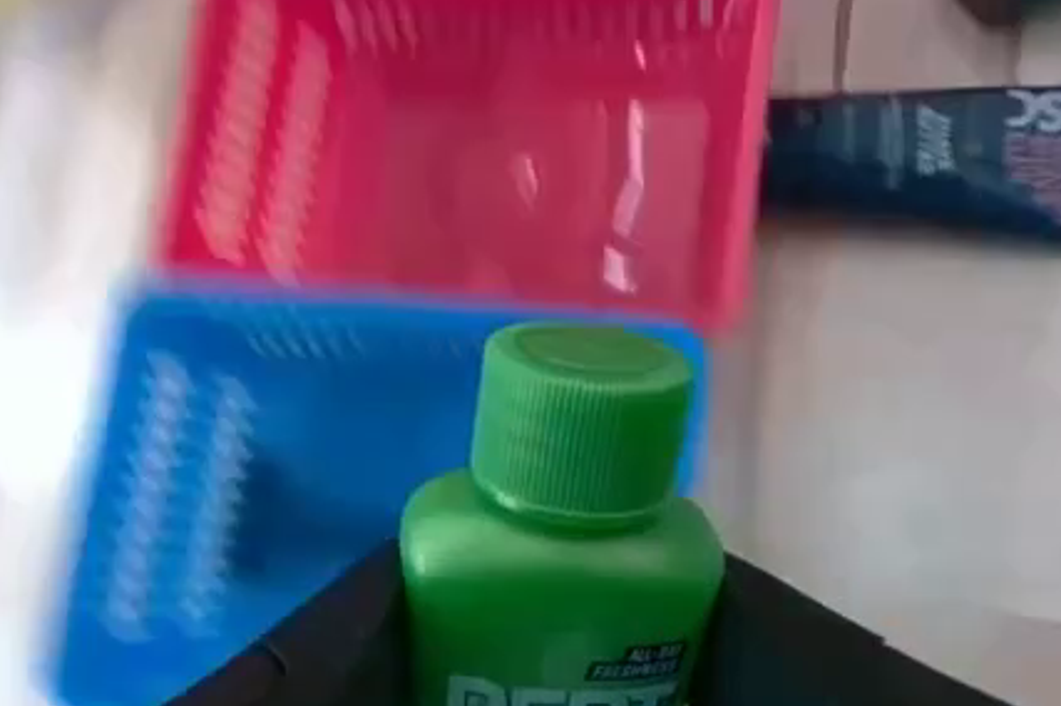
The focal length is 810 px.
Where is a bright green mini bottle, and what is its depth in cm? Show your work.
Position in the image: (552, 602)
Edge pixels: (405, 595), (710, 609)
Span in the image = sqrt((710 - 405)^2 + (609 - 595)^2) = 305 px
True span: about 3.3 cm
Distance from the camera = focal length * true span / span in the image = 810 * 3.3 / 305 = 8.8 cm
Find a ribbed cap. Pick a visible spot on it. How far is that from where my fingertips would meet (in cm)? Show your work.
Where the fingertips would meet: pixel (545, 576), depth: about 11.0 cm
Ribbed cap: pixel (590, 423), depth: about 8.0 cm
Forward = object depth - fingertip depth = 8.0 - 11.0 = -3.0 cm
Right of the fingertips: about 0.2 cm
Down from the fingertips: about -2.0 cm
Total distance = sqrt(forward^2 + right^2 + down^2) = sqrt((-3.0)^2 + 0.2^2 + (-2.0)^2) = 3.6 cm
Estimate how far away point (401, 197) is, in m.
0.26
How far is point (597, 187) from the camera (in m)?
0.24
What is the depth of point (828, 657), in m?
0.07
